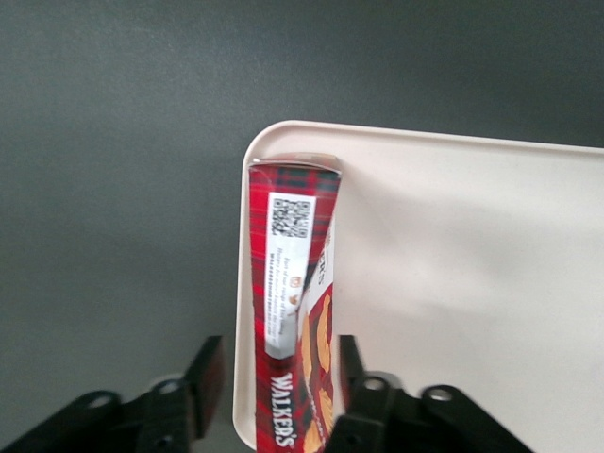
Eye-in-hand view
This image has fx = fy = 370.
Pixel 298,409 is 0.11 meters above the table.
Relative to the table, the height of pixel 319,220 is 0.11 meters.
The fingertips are 0.11 meters off the table.
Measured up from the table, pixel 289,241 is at 0.11 meters.
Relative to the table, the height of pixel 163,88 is 0.00 meters.
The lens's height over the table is 0.26 meters.
